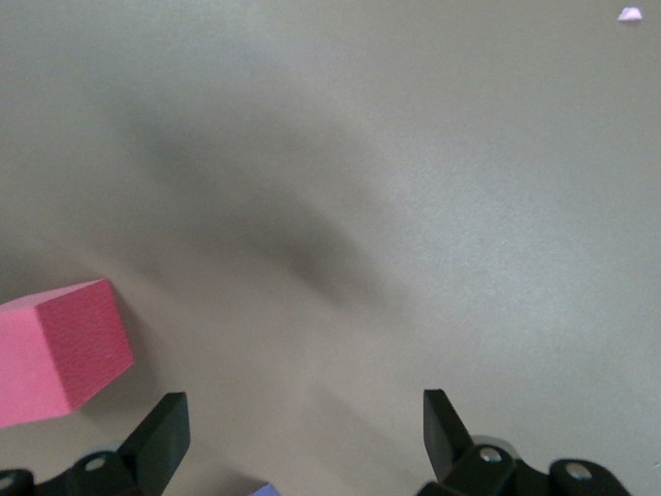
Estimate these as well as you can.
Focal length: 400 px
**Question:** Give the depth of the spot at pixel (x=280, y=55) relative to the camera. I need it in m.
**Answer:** 0.222 m

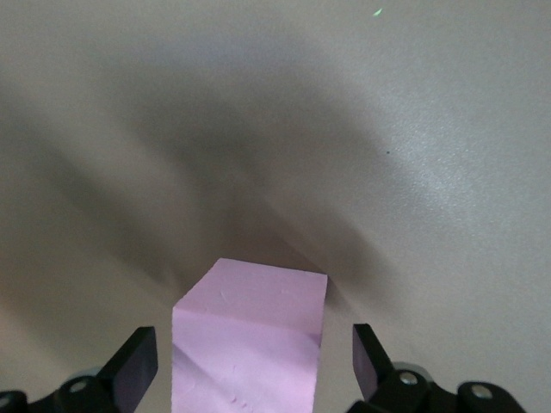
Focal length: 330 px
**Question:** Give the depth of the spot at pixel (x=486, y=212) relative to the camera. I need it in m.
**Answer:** 0.159 m

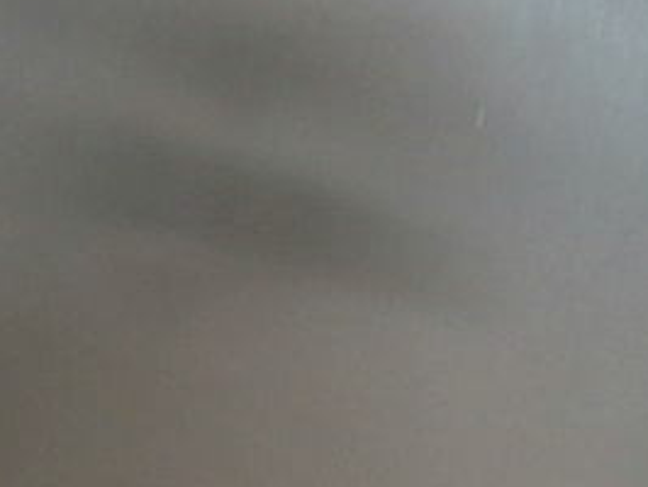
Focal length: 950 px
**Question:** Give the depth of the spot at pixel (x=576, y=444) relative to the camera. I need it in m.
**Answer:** 0.371 m

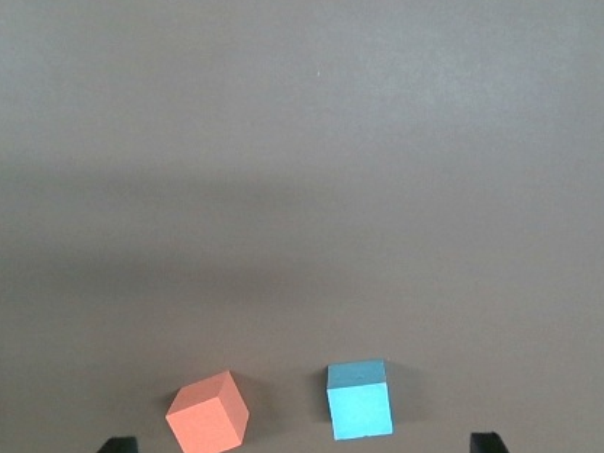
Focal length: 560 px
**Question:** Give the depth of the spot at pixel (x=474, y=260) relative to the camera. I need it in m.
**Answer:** 0.586 m

